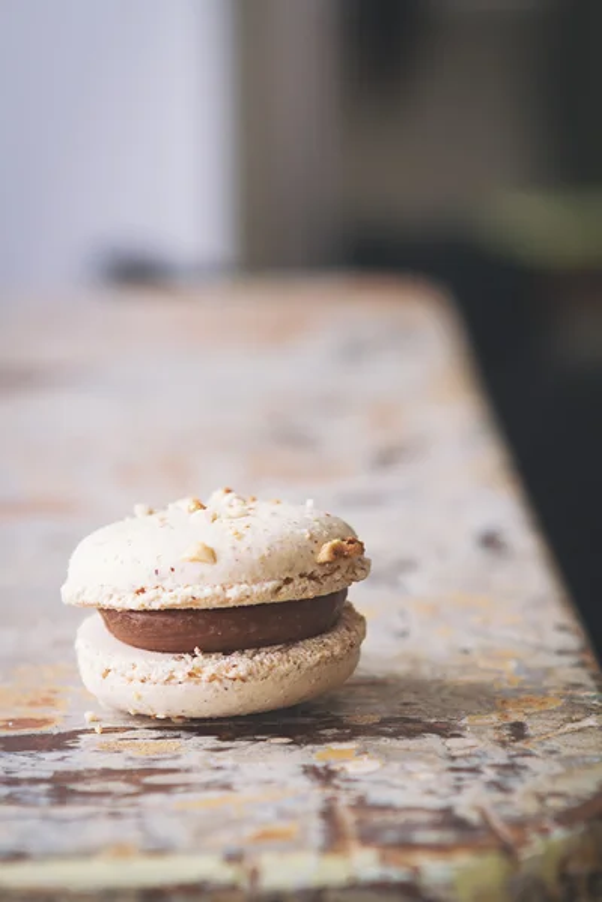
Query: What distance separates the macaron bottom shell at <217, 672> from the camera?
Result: 0.313 metres
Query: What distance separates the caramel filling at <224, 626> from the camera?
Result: 0.315 metres
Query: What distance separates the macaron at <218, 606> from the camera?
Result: 0.313 metres
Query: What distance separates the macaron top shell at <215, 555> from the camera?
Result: 0.314 metres
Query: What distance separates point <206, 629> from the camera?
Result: 0.315 metres
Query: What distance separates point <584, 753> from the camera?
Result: 0.305 metres
